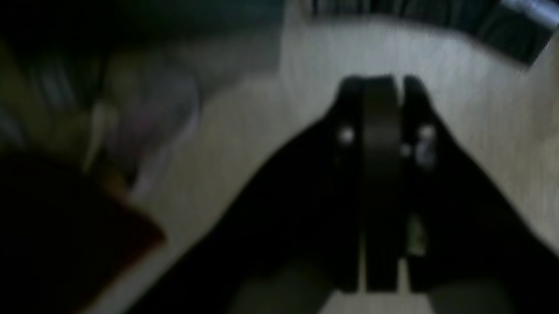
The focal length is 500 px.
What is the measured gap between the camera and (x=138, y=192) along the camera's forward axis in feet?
3.154

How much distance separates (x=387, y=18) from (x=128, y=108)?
17.42 inches

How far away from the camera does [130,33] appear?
82.7cm

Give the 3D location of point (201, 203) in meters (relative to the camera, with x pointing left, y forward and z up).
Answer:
(0.138, 0.996, -0.087)

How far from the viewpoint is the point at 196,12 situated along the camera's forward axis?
79.0 centimetres

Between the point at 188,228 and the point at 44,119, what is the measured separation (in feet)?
1.024

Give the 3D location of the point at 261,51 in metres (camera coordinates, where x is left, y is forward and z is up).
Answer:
(0.024, 0.828, 0.171)

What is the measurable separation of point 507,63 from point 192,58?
0.511 metres

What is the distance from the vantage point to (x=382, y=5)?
0.705 m

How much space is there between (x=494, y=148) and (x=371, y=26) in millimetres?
282

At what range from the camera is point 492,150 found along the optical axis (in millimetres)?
778

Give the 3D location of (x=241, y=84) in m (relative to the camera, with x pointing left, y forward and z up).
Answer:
(0.058, 0.865, 0.122)

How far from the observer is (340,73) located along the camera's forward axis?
804 millimetres

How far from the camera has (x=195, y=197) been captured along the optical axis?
0.994m

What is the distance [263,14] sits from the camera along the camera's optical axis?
0.799m

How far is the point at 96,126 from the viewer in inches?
35.39

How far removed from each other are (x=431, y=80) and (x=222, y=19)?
1.108ft

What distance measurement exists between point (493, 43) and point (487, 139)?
16.7 centimetres
